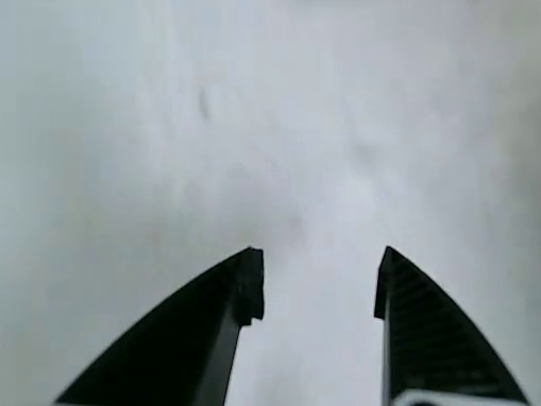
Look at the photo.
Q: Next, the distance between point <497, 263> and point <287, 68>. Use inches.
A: roughly 4.6 inches
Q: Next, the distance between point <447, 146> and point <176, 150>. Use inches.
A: roughly 4.6 inches
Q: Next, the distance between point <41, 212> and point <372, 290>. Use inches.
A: roughly 6.2 inches
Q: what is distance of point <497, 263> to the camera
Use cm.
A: roughly 17.8 centimeters
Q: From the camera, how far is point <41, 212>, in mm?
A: roughly 231 millimeters
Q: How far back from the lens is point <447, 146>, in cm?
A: roughly 18.9 centimeters
